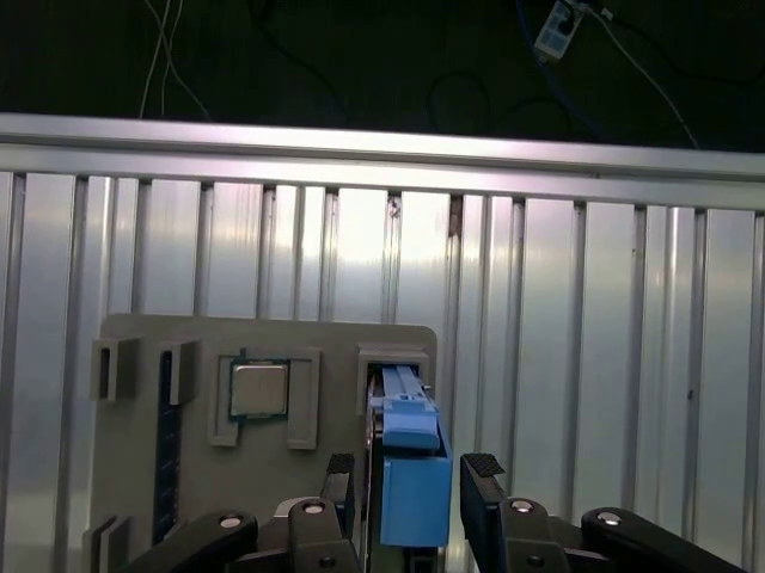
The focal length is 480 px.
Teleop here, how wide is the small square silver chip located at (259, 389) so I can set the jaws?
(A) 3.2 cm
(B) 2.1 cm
A
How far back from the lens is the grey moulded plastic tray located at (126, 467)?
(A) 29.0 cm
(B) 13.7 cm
A
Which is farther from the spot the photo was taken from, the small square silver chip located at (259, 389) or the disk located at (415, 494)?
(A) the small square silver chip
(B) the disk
A
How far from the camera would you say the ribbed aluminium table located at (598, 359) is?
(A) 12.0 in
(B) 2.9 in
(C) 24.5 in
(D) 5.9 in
A
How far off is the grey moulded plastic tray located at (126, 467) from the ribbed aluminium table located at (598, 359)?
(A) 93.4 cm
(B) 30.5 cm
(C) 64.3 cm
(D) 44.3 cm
B
